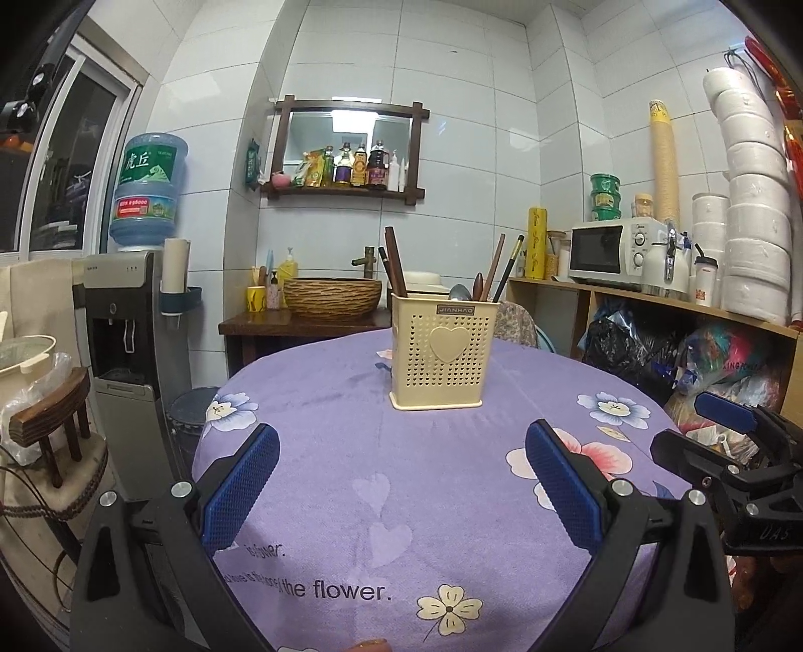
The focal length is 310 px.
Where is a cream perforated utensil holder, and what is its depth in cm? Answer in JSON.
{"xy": [442, 351], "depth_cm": 40.3}
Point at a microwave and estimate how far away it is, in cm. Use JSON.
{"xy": [612, 253], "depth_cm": 93.2}
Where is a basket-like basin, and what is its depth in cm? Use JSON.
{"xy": [330, 298], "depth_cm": 100.4}
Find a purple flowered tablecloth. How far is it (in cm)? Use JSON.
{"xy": [401, 476], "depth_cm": 27.3}
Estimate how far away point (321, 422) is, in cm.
36.1
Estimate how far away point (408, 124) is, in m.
1.297
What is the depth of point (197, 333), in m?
0.958
